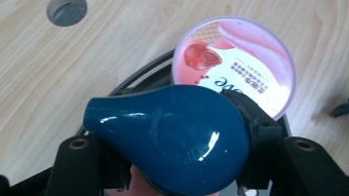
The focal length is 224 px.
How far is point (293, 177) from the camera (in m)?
0.062
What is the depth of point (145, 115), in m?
0.077
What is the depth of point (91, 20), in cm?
26.8
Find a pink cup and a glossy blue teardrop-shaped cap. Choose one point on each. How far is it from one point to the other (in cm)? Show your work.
Pink cup: pixel (241, 64), depth ≈ 17.2 cm
Glossy blue teardrop-shaped cap: pixel (170, 134), depth ≈ 7.4 cm
Offset in the image plane ≈ 7.3 cm
Depth offset = 17.2 − 7.4 = 9.8 cm
Distance = √(offset in the image plane² + depth offset²) = √(7.3² + 9.8²) = 12.2 cm
